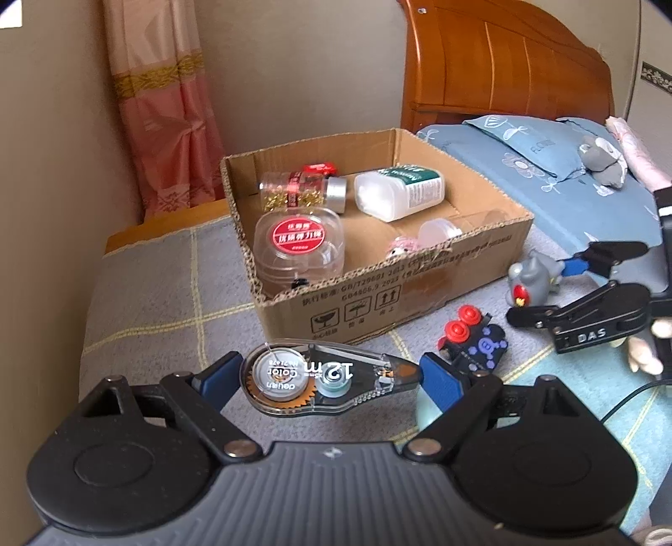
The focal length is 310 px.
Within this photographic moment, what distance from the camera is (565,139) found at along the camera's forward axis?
2.763 ft

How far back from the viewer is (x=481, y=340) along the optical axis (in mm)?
215

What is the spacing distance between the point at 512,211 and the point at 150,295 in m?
0.37

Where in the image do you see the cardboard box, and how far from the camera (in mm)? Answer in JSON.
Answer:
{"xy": [391, 294], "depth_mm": 222}

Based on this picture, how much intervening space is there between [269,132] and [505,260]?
99.2 centimetres

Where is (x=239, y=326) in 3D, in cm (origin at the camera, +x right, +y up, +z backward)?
(-8.0, -3.9, -26.1)

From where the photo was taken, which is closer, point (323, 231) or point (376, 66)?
point (323, 231)

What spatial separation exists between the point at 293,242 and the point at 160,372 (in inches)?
6.15

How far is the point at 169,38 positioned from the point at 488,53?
3.660ft

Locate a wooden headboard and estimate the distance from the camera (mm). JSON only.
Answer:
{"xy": [504, 72], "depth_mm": 928}

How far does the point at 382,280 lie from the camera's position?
0.21m

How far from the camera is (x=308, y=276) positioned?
239 millimetres

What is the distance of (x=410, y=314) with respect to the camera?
254 mm

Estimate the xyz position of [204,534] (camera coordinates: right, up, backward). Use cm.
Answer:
(-2.0, -4.0, -3.5)

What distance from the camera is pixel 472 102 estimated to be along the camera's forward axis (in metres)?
0.97

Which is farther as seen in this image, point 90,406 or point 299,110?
point 299,110

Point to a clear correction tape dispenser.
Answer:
[324,378]

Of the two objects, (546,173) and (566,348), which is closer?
(566,348)

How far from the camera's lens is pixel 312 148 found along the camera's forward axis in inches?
15.03

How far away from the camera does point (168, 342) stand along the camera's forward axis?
24.5cm
